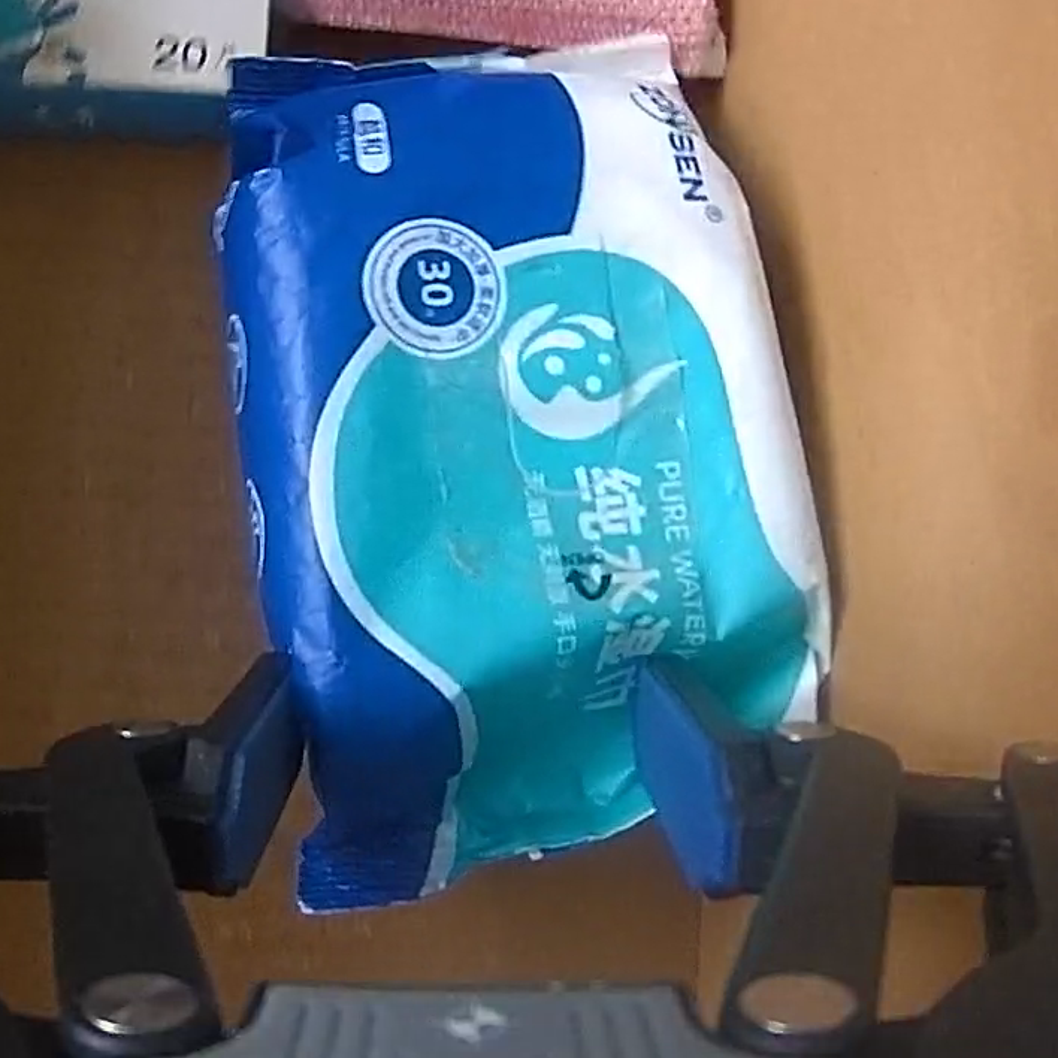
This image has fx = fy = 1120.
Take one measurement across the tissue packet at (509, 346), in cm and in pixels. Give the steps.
True size ≈ 12.1 cm
Endpoints: (471, 60), (576, 842)
Apparent size = √((576 - 471)² + (842 - 60)²) = 789 px
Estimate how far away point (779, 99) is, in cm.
19.3
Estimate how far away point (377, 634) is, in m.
0.14
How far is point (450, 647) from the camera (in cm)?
14.4
